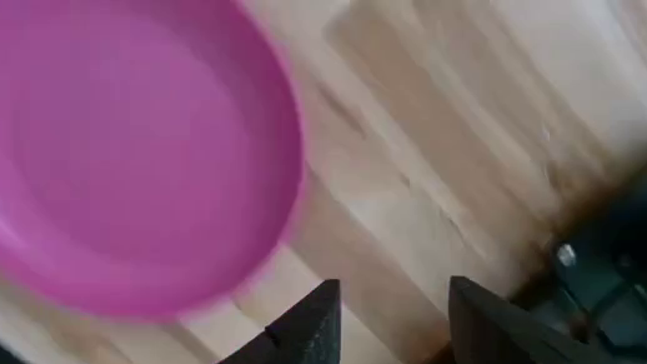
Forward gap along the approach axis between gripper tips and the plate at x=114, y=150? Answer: Roughly 0.138 metres.
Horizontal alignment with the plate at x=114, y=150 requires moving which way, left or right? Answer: Left.
